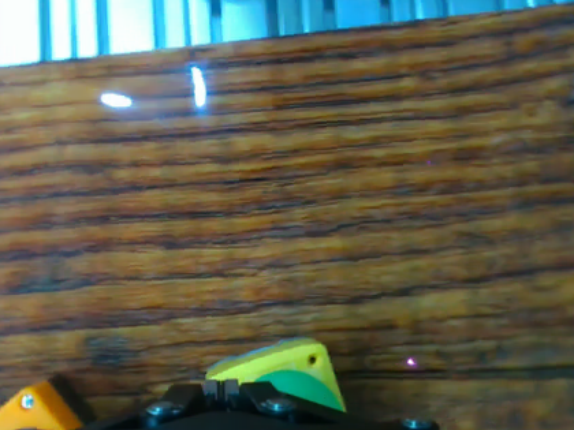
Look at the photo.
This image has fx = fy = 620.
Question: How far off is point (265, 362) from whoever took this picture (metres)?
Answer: around 0.340 metres

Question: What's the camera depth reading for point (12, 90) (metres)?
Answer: around 0.413 metres

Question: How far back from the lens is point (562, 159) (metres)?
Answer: around 0.440 metres

